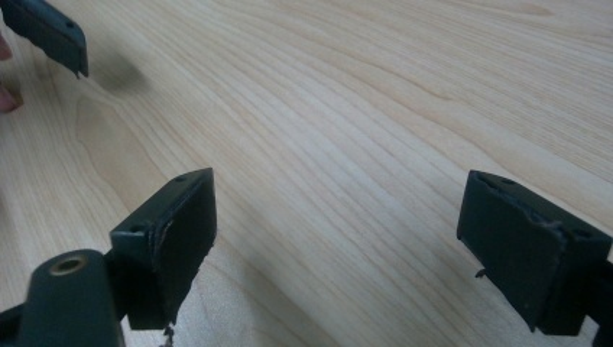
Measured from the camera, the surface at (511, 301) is 2.9 in away.
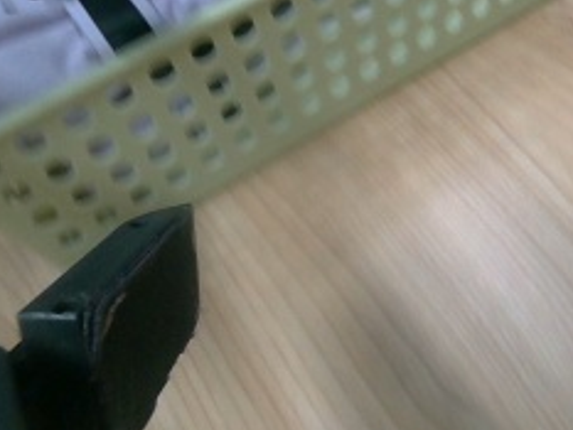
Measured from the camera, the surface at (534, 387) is 6.4 in away.
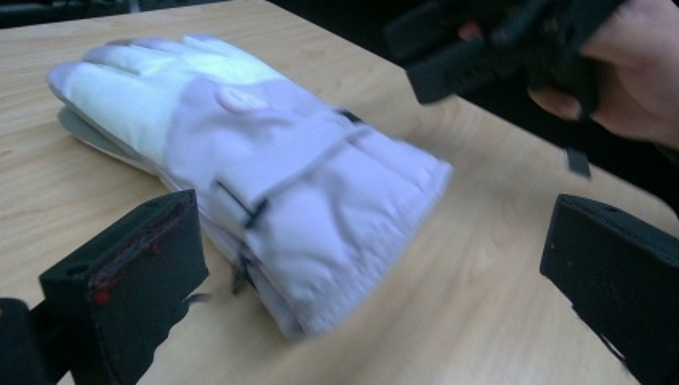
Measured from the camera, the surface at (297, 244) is 5.7 in away.
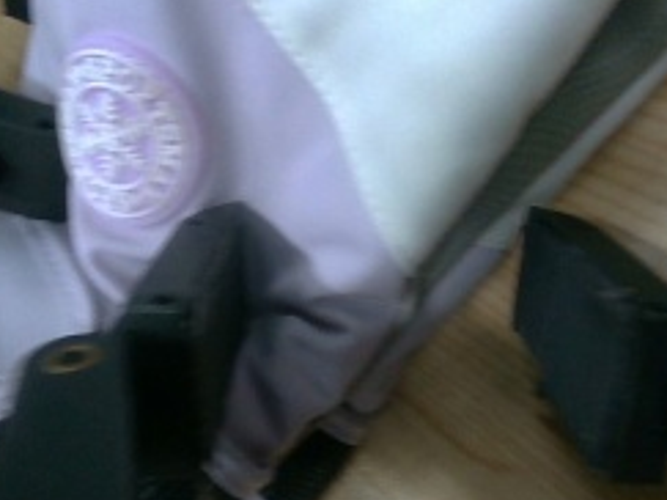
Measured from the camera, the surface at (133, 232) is 3.9 in away.
